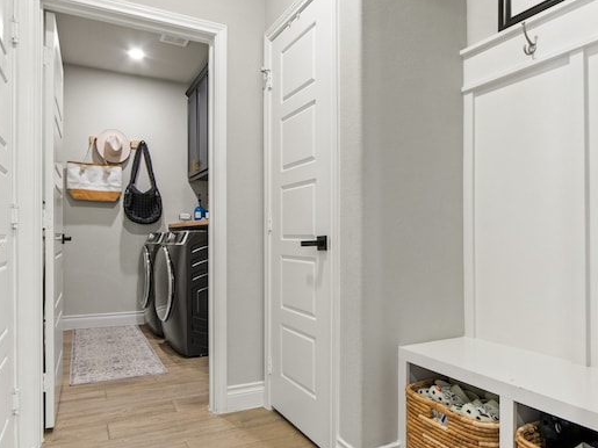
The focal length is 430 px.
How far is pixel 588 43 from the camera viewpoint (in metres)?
1.36

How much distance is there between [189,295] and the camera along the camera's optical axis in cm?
322

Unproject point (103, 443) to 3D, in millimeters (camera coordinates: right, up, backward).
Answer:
(-877, -990, -1936)

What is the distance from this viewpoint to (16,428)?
5.97 ft

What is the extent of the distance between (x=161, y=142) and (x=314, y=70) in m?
3.14

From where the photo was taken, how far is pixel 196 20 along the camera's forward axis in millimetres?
2284

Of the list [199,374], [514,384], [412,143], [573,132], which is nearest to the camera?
[514,384]

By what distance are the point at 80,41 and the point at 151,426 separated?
10.6ft

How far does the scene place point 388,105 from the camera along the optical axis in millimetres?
1669

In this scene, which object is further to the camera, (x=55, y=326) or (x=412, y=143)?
(x=55, y=326)

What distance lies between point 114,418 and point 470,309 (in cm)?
183

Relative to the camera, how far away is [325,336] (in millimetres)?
1830

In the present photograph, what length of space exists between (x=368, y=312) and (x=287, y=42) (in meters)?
1.41

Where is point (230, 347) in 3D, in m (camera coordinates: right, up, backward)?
(-0.37, -0.66, -2.31)

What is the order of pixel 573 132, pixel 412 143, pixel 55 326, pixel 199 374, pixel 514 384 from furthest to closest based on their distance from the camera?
pixel 199 374 → pixel 55 326 → pixel 412 143 → pixel 573 132 → pixel 514 384

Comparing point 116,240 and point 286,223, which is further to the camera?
point 116,240

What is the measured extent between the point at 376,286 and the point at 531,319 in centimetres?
56

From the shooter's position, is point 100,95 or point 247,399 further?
point 100,95

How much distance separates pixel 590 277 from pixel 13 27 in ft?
7.76

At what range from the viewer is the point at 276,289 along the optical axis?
7.44 feet

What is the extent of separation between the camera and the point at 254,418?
2.20 m

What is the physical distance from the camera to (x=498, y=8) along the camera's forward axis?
1.72 metres

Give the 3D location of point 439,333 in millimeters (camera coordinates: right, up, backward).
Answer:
(572, -447, -1751)
